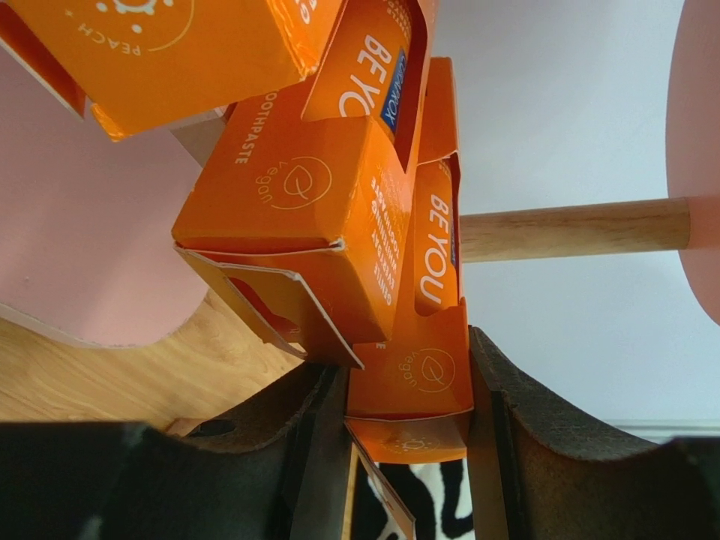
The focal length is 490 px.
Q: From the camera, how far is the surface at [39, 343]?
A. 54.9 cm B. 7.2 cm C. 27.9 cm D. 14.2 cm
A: C.
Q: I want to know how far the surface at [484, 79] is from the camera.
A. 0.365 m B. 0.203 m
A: A.
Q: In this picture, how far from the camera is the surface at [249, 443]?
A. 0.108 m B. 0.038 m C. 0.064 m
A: C.
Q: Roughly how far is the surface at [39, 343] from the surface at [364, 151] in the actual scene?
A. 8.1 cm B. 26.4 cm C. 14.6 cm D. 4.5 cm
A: B.
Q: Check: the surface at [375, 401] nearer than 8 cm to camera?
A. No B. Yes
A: A.
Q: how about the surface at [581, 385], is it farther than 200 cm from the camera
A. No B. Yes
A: A.
